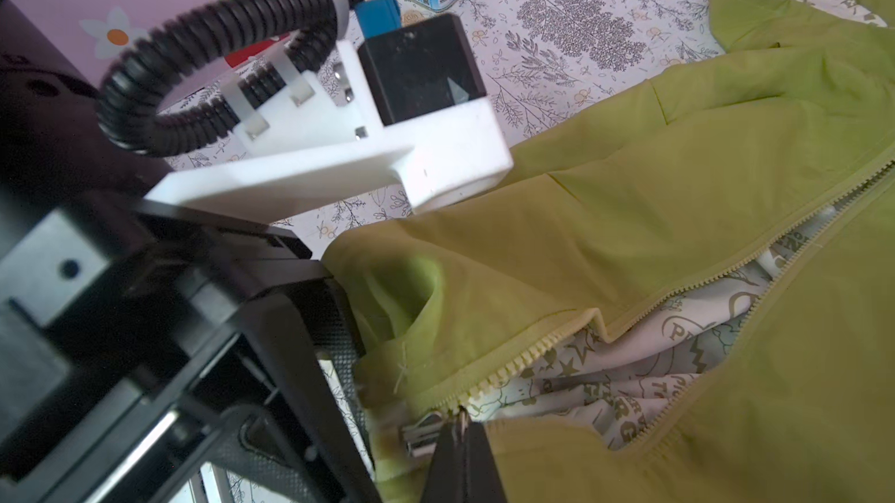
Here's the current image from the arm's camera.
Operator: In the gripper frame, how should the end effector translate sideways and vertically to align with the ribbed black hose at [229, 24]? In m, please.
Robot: left 0.048 metres, up 0.086 metres
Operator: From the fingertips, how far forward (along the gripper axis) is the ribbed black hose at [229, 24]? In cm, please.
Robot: 3.0 centimetres
